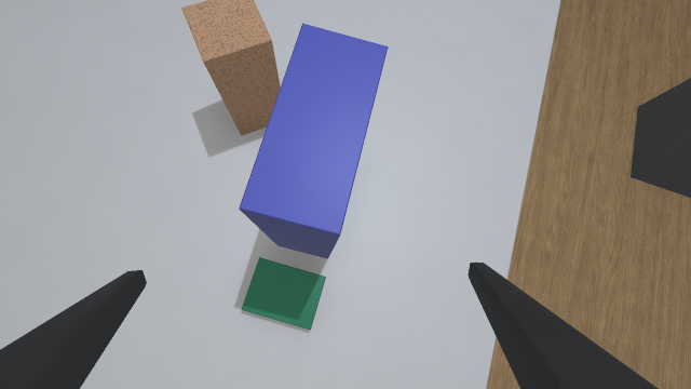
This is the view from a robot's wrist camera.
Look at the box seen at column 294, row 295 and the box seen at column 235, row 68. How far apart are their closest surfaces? 16.6 centimeters
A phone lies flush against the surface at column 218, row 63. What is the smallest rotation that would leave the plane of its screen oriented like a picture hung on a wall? 1°
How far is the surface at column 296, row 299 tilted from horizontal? 0°
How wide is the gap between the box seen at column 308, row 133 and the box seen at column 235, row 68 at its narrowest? 4.7 centimeters
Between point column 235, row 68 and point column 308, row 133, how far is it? 15.6 centimeters
